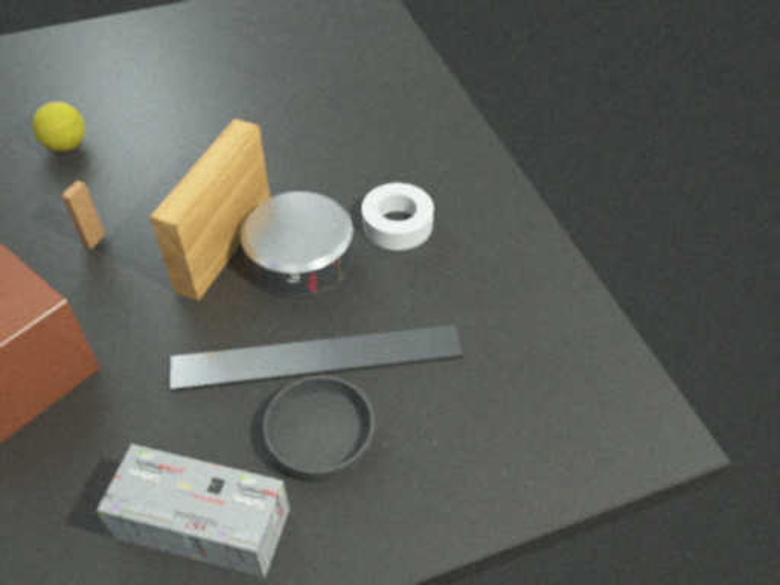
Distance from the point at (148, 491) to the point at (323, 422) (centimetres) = 12.2
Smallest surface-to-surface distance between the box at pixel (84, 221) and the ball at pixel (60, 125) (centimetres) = 9.8
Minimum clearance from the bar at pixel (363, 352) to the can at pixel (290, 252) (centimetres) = 4.4
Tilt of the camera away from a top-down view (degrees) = 40
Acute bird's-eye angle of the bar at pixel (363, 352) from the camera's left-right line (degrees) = 8
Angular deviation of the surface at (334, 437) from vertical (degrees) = 90
